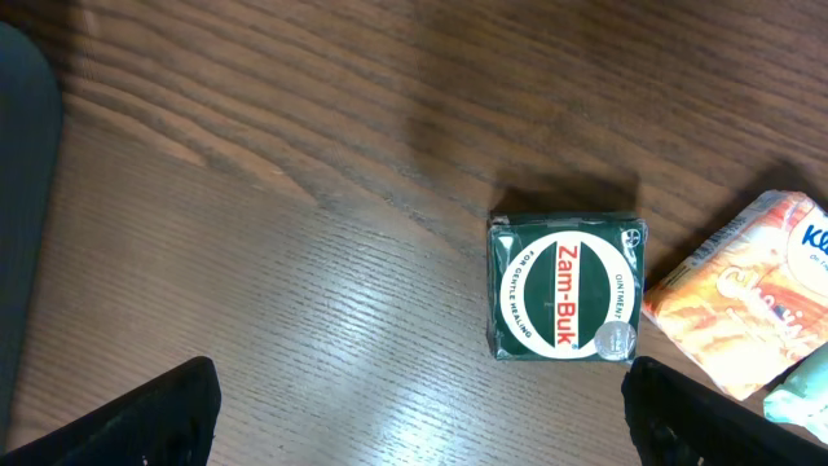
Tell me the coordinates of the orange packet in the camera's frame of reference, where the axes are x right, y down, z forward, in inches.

(5.0, 1.1, 6.5)

